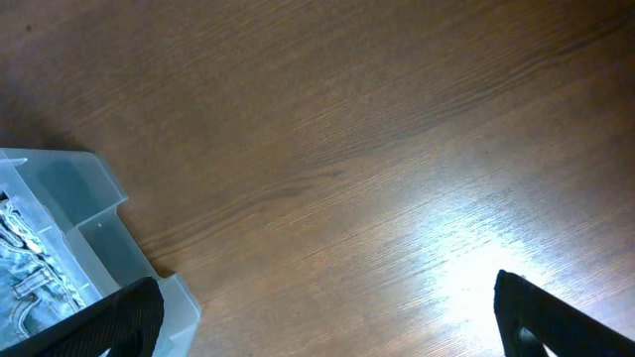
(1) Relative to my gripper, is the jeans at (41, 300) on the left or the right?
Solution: Left.
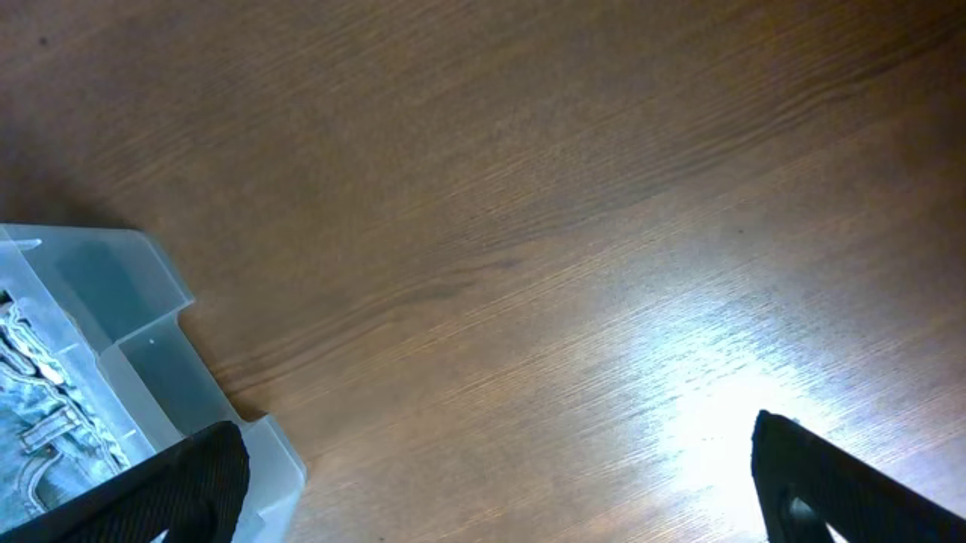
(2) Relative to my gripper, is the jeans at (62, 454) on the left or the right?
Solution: Left.
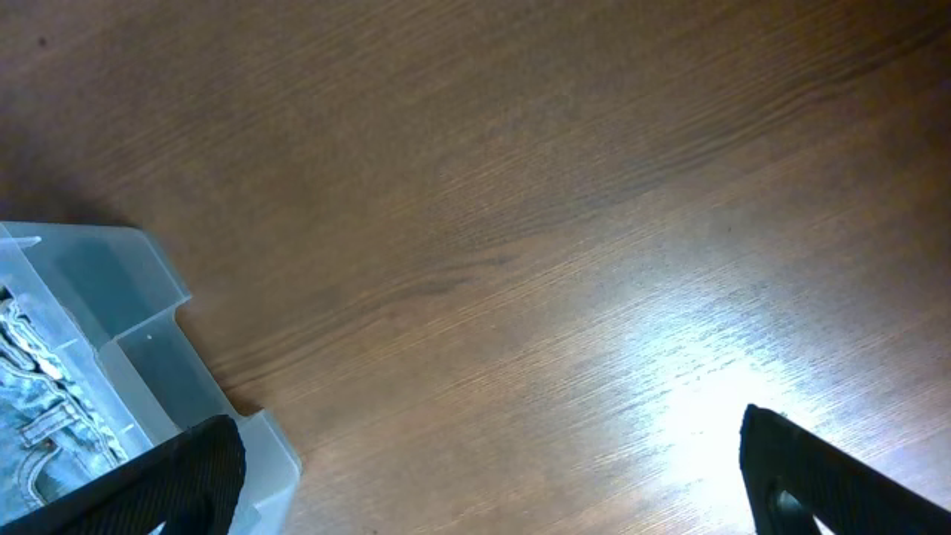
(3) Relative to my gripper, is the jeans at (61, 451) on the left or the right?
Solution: Left.
